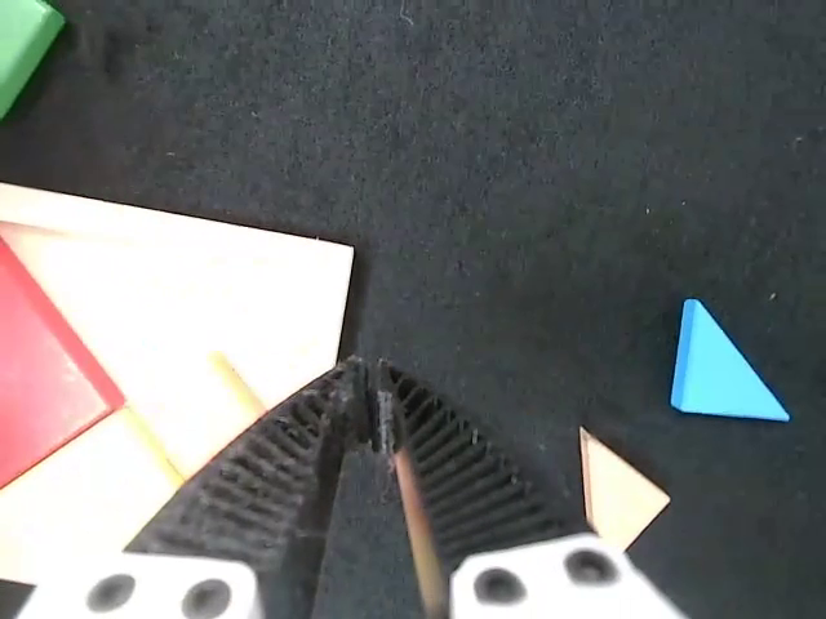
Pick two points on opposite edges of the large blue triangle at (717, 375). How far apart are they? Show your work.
Physical size ≈ 2.5 cm
Edges: (676, 408), (742, 356)
Apparent size = sqrt((742 - 676)^2 + (408 - 356)^2) = 84 px
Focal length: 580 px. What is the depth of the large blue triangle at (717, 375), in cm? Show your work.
Depth = focal length * physical size / apparent size = 580 * 2.5 / 84 = 17.3 cm
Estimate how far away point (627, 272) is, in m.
0.18
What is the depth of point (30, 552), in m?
0.18
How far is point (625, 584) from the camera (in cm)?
7.5
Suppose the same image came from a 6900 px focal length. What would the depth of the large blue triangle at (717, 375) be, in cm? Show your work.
Depth = focal length * physical size / apparent size = 6900 * 2.5 / 84 = 205.4 cm
